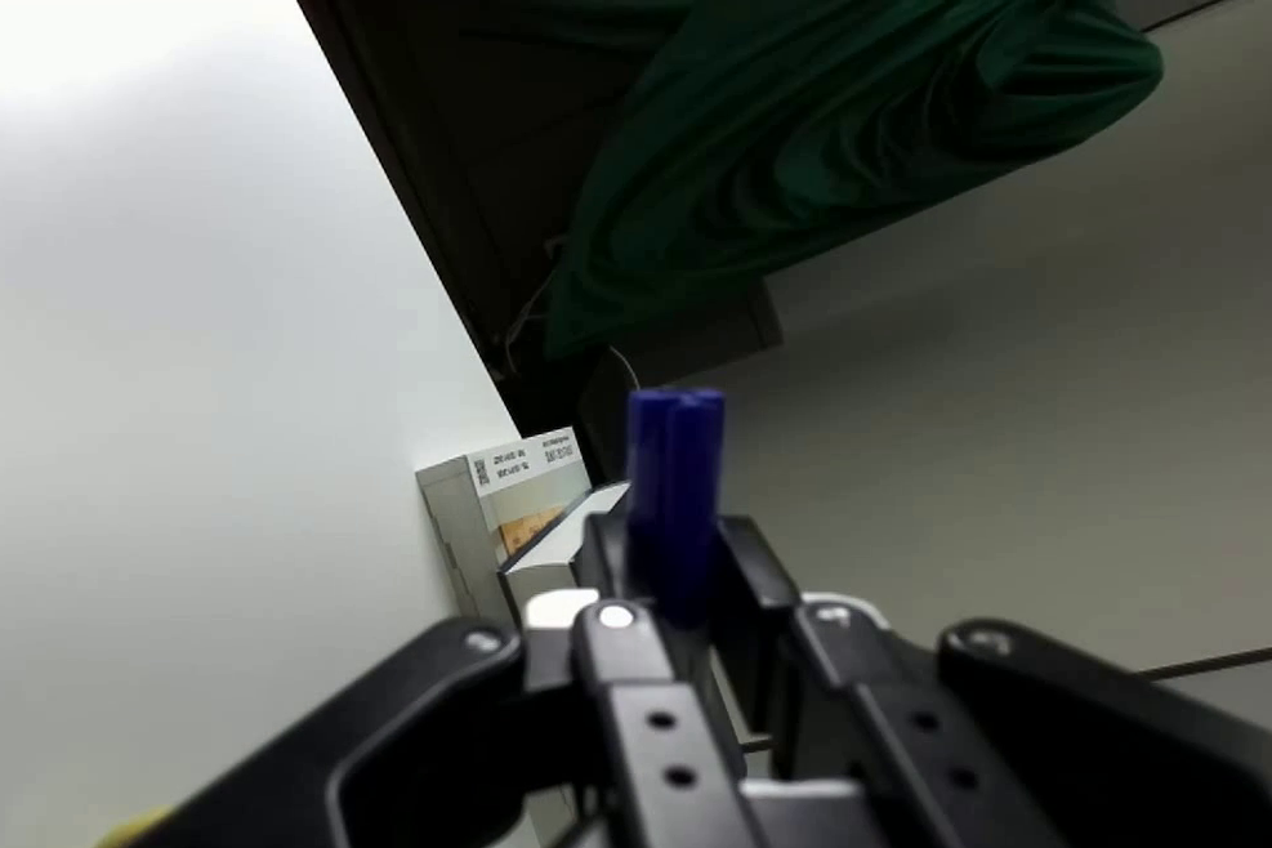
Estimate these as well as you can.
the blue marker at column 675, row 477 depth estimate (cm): 15.0
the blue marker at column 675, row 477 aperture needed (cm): 1.4
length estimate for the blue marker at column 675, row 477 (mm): 38
